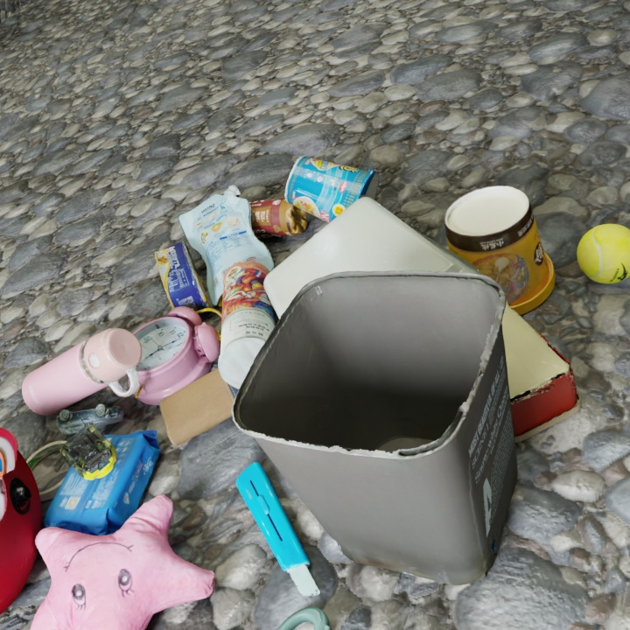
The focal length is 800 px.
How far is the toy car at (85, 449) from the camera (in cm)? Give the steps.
Edge pixels: (74, 434), (108, 473)
Physical size across the view ≈ 5.9 cm
Size in the image = √((108 − 74)² + (473 − 434)²) = 52 px
Distance from the camera = focal length × physical size ÷ size in the image = 800 × 5.9 ÷ 52 = 90.8 cm
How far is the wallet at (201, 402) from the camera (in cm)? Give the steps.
Edge pixels: (165, 427), (230, 389)
Physical size across the view ≈ 9.2 cm
Size in the image = √((230 − 165)² + (427 − 389)²) = 75 px
Distance from the camera = focal length × physical size ÷ size in the image = 800 × 9.2 ÷ 75 = 98.1 cm
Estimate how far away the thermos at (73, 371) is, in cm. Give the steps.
Edge pixels: (21, 385), (141, 357)
Physical size across the view ≈ 15.8 cm
Size in the image = √((141 − 21)² + (385 − 357)²) = 123 px
Distance from the camera = focal length × physical size ÷ size in the image = 800 × 15.8 ÷ 123 = 102.8 cm
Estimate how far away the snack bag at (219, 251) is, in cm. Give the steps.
Edge pixels: (180, 215), (217, 303)
Physical size across the view ≈ 14.0 cm
Size in the image = √((217 − 180)² + (303 − 215)²) = 95 px
Distance from the camera = focal length × physical size ÷ size in the image = 800 × 14.0 ÷ 95 = 117.9 cm
